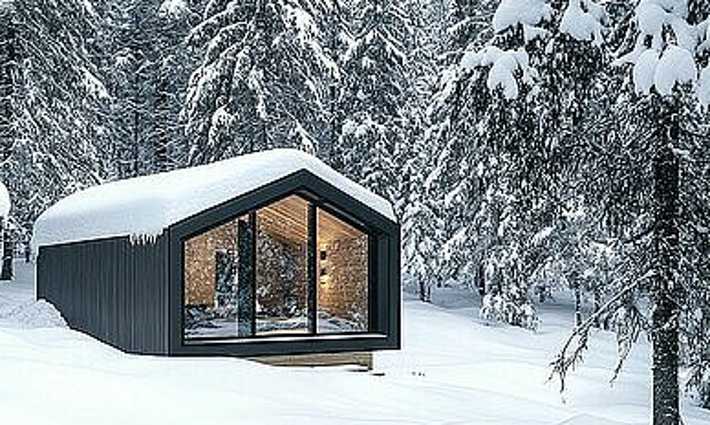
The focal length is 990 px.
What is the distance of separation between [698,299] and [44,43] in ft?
66.3

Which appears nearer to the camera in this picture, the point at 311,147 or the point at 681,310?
the point at 681,310

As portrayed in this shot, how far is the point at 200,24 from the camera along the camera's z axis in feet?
87.4

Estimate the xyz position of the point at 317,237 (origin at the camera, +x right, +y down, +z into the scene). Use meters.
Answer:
(-0.63, 0.41, 16.59)

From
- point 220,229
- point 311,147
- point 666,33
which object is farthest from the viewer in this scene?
point 311,147

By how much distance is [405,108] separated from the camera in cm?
3285

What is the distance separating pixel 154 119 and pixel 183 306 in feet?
54.6

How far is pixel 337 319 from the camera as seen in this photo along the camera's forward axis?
1680cm

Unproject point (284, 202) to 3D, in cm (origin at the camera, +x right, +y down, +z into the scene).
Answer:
(-116, -17, 1625)

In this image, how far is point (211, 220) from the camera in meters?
15.1

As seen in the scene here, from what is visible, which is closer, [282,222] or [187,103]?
[282,222]

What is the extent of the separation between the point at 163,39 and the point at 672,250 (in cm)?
2375

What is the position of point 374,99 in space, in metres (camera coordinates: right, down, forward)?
(0.61, -3.60, 31.81)

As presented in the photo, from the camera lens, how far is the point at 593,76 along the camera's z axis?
888 centimetres

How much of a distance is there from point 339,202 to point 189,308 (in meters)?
3.03

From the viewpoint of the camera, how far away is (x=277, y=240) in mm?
16345

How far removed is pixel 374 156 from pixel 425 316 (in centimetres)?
563

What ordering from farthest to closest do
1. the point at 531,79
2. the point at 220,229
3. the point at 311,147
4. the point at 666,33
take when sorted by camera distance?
the point at 311,147
the point at 220,229
the point at 531,79
the point at 666,33

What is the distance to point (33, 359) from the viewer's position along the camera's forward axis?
38.0 feet

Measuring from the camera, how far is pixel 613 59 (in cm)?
894

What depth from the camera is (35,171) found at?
24.7 metres

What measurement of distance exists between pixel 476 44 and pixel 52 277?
12419 millimetres

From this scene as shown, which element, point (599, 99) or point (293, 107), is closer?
point (599, 99)
